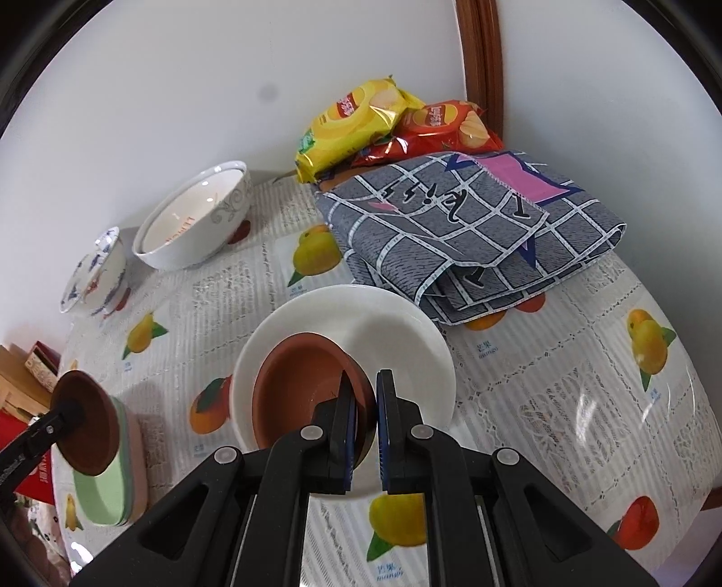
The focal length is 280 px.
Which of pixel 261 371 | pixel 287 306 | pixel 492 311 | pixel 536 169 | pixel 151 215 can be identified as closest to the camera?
pixel 261 371

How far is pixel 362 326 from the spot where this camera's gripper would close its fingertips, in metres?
0.05

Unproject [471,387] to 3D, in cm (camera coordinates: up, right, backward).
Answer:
(-5.5, 7.3, -17.8)

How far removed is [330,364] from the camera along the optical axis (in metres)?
0.13

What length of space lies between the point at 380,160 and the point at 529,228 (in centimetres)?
22.2

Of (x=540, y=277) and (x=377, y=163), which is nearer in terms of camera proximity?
(x=540, y=277)

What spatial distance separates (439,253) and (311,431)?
12.5 centimetres

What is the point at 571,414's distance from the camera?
5.80 inches

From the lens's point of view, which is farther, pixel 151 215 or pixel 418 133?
pixel 151 215

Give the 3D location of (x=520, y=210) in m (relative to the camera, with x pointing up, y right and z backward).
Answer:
(0.092, 0.146, -0.224)

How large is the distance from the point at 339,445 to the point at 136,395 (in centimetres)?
29.4

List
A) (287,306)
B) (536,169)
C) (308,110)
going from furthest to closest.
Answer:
(308,110) > (536,169) > (287,306)

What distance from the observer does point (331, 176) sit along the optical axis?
35.1 cm

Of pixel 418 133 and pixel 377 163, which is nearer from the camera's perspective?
pixel 418 133

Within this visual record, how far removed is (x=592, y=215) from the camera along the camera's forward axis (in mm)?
188

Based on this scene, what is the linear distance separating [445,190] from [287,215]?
0.652 feet

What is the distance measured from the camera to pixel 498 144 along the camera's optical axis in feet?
0.89

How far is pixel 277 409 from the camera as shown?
0.12 meters

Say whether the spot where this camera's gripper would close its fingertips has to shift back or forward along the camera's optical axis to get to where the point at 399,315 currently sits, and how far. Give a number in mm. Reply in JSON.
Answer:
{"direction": "forward", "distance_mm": 30}

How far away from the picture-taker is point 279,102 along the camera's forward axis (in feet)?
1.10

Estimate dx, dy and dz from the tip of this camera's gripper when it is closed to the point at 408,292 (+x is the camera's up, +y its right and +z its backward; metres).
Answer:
(0.045, 0.023, -0.032)

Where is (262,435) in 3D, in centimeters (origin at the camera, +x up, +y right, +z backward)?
(-6.0, -4.9, -11.5)

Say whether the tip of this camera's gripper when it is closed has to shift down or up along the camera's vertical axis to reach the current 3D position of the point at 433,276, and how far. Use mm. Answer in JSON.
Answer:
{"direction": "up", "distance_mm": 54}

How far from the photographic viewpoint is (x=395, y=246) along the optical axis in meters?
0.18

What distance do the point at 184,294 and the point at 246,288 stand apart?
92 mm

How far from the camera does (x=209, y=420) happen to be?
0.20m

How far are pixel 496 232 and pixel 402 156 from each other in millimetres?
182
